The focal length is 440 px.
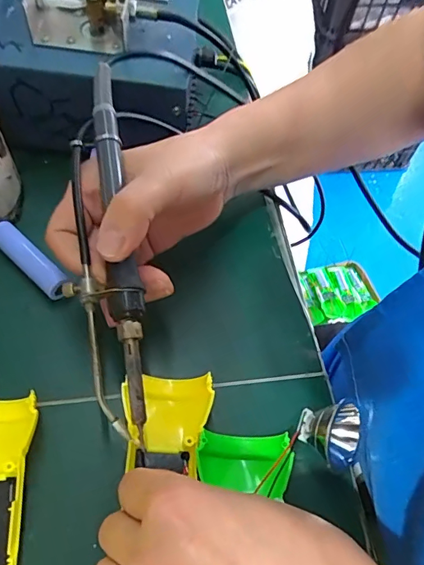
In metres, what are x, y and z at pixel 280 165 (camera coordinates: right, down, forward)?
(0.046, -0.075, 0.324)

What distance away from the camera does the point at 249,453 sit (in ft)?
0.82

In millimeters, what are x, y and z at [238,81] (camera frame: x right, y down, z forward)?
(23, -176, 445)

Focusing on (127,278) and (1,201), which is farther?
(1,201)

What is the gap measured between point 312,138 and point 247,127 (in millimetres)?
53

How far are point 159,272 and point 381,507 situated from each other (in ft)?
0.58

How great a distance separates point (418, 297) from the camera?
0.646 feet

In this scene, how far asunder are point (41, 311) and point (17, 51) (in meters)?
0.17

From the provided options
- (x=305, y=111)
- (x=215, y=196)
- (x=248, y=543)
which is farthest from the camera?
(x=305, y=111)

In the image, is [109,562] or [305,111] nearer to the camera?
[109,562]

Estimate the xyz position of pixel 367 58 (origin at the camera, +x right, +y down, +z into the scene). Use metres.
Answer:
(0.107, -0.149, 0.343)

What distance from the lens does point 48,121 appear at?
0.35 metres

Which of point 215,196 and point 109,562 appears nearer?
point 109,562

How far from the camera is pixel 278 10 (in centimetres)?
112.0

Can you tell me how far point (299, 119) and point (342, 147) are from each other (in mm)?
48

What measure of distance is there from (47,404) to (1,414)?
0.085 ft

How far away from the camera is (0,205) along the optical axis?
0.32m

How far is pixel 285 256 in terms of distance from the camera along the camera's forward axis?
345mm

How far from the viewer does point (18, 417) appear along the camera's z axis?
249mm

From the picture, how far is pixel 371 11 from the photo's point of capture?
1.10 metres

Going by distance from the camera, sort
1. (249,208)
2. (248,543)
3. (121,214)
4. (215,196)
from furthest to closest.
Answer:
(249,208) → (215,196) → (121,214) → (248,543)

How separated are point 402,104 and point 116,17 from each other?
0.21 metres

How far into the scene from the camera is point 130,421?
0.24m
